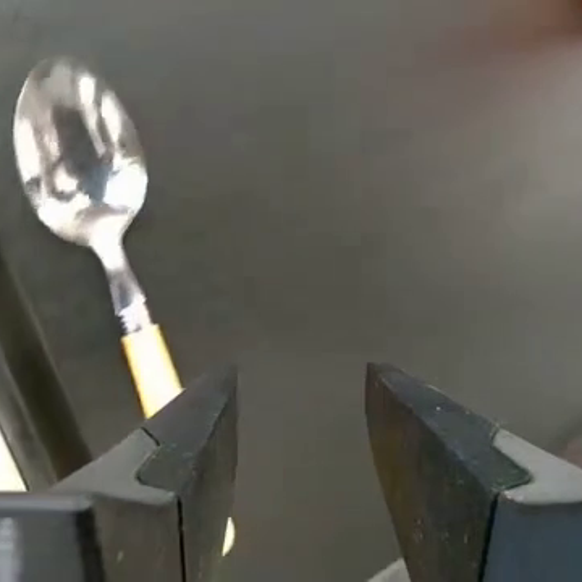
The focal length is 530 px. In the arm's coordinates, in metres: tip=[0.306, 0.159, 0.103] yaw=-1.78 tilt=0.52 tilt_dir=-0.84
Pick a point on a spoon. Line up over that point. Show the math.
Spoon: pixel (89, 185)
Going straight down, the gripper lands at: (201, 360)
Gap right in the picture ≈ -0.044 m
Gap up in the picture ≈ 0.065 m
Picture right, in the arm's axes = (cos(yaw), sin(yaw)) = (cos(-1.78), sin(-1.78)) = (-0.208, -0.978)
Picture up, in the arm's axes = (-sin(yaw), cos(yaw)) = (0.978, -0.208)
Move = gap right · picture right + gap up · picture up = -0.044 · (-0.208, -0.978) + 0.065 · (0.978, -0.208) = (0.073, 0.030) m
Target = tip + move = (0.306, 0.159) + (0.073, 0.030) = (0.379, 0.189) m
Distance to move = √(0.073² + 0.030²) = 0.079 m
Lined up already (within 0.02 m)? 0.079 ≥ 0.02, so no
